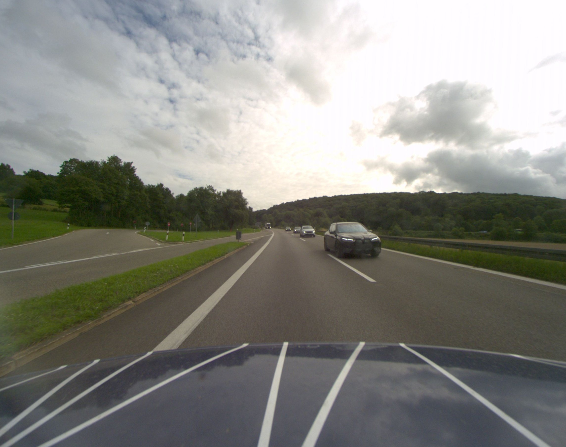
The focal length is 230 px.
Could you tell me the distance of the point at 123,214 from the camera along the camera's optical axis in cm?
6360

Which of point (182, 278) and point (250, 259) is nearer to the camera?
point (182, 278)

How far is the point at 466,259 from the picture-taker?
822 cm

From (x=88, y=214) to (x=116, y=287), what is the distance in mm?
58629

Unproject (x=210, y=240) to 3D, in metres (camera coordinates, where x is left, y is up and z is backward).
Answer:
(8.64, -2.13, -27.29)

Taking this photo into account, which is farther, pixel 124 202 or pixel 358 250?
pixel 124 202

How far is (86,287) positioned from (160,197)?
274 feet

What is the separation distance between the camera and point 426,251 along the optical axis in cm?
1059

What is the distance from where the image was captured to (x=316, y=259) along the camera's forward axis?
1095cm

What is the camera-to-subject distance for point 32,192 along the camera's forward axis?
80.3 m

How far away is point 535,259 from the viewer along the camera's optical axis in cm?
622

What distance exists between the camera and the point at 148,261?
1157 cm

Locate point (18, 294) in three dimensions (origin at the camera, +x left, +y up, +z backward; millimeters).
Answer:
(6871, -1862, -5939)

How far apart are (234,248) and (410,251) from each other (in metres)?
10.5

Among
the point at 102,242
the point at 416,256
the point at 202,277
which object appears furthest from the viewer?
the point at 102,242

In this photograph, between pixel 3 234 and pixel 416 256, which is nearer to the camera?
pixel 416 256

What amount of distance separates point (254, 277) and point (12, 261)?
12.3 metres

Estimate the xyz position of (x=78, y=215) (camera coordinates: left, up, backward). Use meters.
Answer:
(43.10, 1.69, -48.53)

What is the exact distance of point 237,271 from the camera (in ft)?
28.4

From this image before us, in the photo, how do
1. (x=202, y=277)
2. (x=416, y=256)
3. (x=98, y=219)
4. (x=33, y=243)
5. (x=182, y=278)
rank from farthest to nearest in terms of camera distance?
1. (x=98, y=219)
2. (x=33, y=243)
3. (x=416, y=256)
4. (x=202, y=277)
5. (x=182, y=278)

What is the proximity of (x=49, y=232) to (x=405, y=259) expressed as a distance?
36.9m

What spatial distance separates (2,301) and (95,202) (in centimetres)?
6240

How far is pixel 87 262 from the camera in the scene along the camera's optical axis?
1103 centimetres
